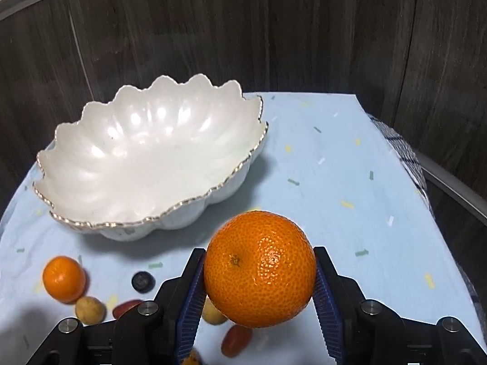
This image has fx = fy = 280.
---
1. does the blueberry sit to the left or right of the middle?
Left.
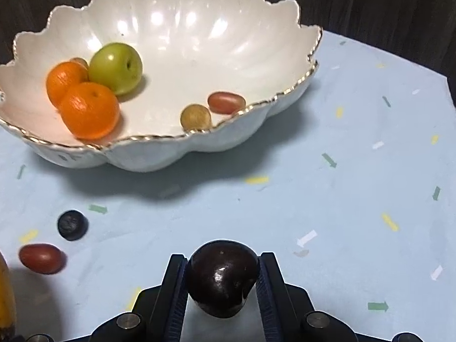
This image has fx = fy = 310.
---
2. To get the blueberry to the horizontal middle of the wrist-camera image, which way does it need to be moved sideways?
Right.
